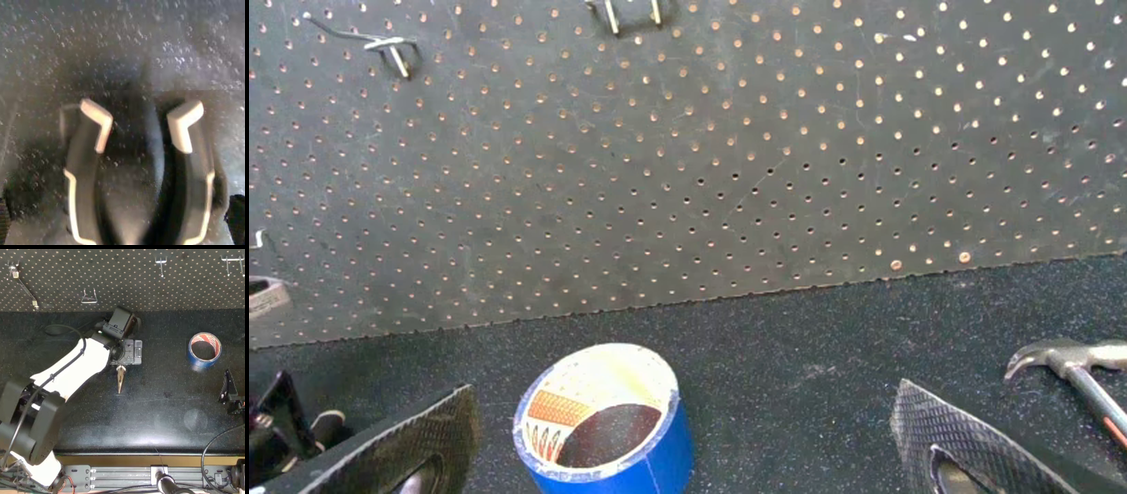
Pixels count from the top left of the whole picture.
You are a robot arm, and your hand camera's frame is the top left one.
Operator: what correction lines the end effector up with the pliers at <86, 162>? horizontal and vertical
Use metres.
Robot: 0.009 left, then 0.028 up
